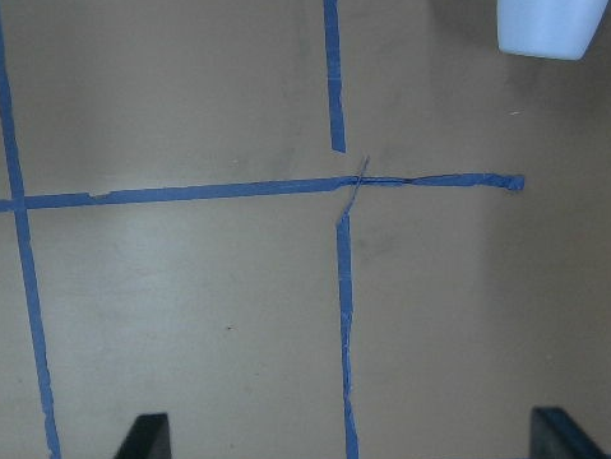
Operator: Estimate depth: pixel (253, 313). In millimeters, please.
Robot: 461 millimeters.
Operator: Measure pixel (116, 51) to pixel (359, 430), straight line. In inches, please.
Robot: 13.6 inches.
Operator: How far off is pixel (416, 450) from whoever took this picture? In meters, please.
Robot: 0.485 meters.
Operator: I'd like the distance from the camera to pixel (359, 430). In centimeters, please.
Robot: 48.1 centimeters.
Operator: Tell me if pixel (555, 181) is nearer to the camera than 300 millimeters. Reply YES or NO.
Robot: NO.
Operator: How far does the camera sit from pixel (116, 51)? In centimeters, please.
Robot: 42.0 centimeters.
